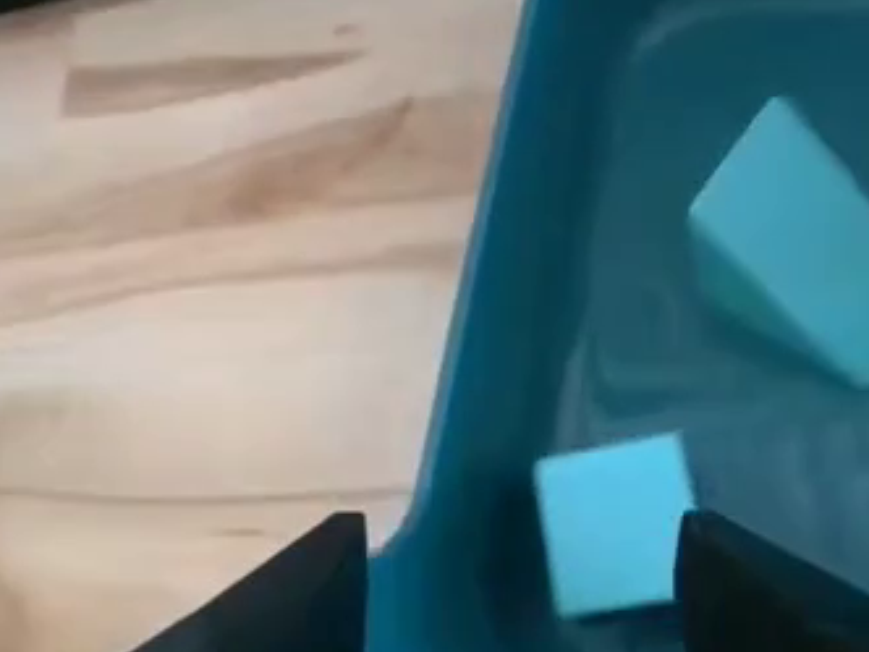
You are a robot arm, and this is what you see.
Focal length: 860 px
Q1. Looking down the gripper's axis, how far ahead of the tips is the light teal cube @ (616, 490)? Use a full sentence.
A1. Only counting the approach direction, the light teal cube @ (616, 490) is forward of the fingertip plane by 0.057 metres.

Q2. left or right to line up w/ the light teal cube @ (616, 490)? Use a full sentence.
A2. To reach the light teal cube @ (616, 490), the hand has to go right.

